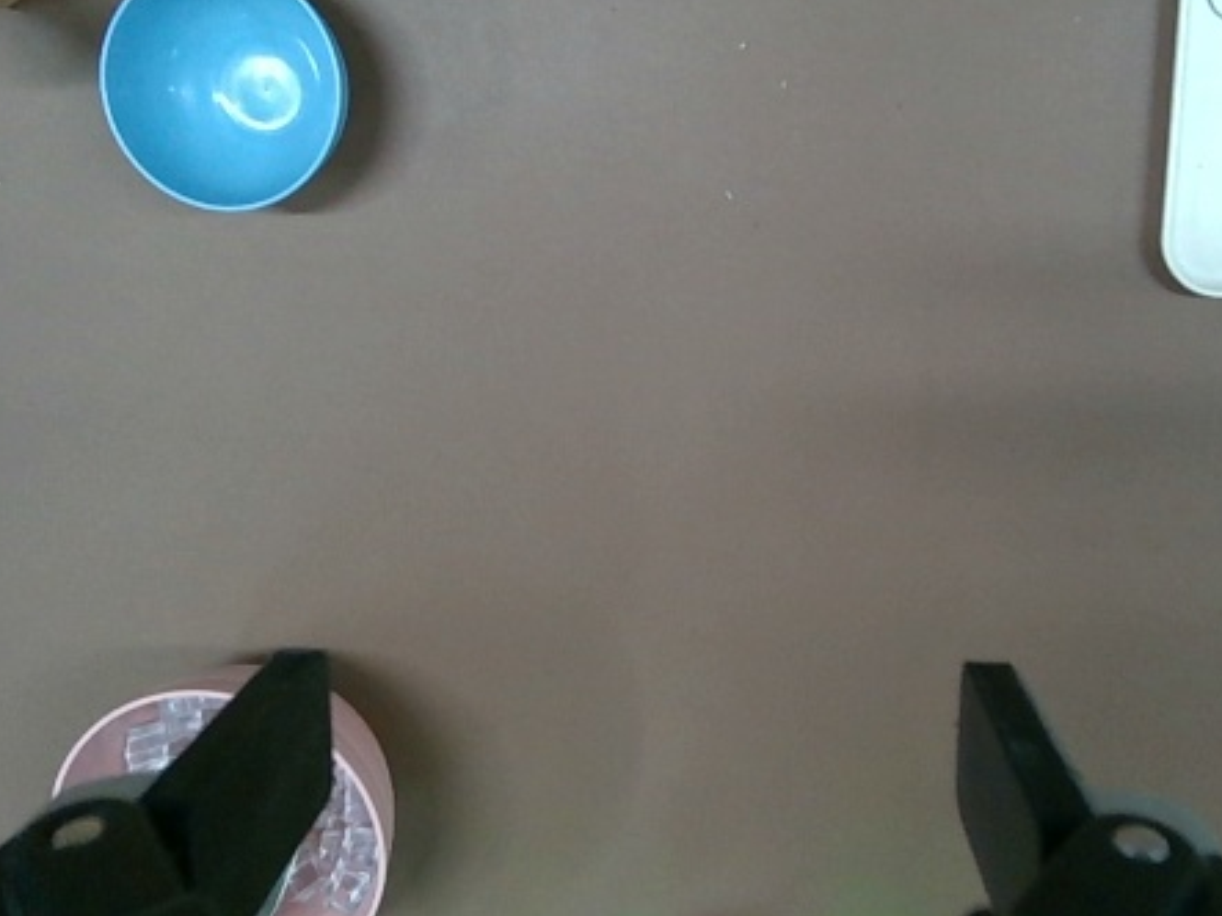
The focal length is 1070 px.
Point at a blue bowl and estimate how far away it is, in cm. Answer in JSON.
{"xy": [219, 59], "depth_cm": 60.7}
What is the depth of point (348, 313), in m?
0.647
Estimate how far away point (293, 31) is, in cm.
59.5
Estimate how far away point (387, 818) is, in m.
0.639
